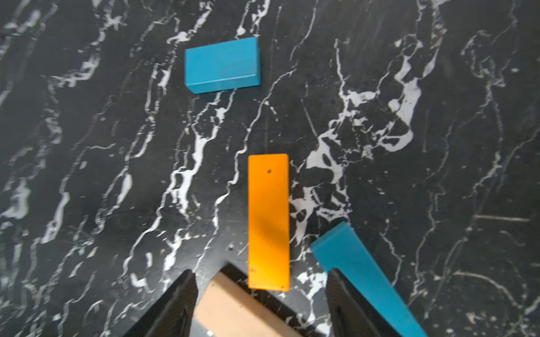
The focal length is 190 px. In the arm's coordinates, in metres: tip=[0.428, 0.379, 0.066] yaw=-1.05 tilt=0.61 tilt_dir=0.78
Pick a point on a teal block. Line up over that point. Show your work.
Teal block: pixel (222, 66)
Spot straight below the gripper: (272, 256)
Gap right in the picture ≈ -0.039 m
Gap up in the picture ≈ 0.132 m
Picture right, in the arm's axes = (cos(yaw), sin(yaw)) = (cos(-1.05), sin(-1.05)) = (0.498, -0.867)
Picture up, in the arm's axes = (-sin(yaw), cos(yaw)) = (0.867, 0.498)
Move = gap right × picture right + gap up × picture up = -0.039 × (0.498, -0.867) + 0.132 × (0.867, 0.498) = (0.095, 0.100) m
Goal = tip + move = (0.428, 0.379) + (0.095, 0.100) = (0.523, 0.479) m
Distance to move = √(0.095² + 0.100²) = 0.138 m
Lined up already (within 0.02 m)? 0.138 ≥ 0.02, so no
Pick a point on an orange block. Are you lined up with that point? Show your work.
Orange block: pixel (269, 276)
Spot straight below the gripper: (272, 256)
Gap right in the picture ≈ -0.003 m
Gap up in the picture ≈ -0.012 m
Picture right, in the arm's axes = (cos(yaw), sin(yaw)) = (cos(-1.05), sin(-1.05)) = (0.498, -0.867)
Picture up, in the arm's axes = (-sin(yaw), cos(yaw)) = (0.867, 0.498)
Move = gap right × picture right + gap up × picture up = -0.003 × (0.498, -0.867) + (-0.012) × (0.867, 0.498) = (-0.012, -0.003) m
Goal = tip + move = (0.428, 0.379) + (-0.012, -0.003) = (0.416, 0.376) m
Distance to move = √((-0.012)² + (-0.003)²) = 0.012 m
Lined up (within 0.02 m)? 0.012 < 0.02, so yes
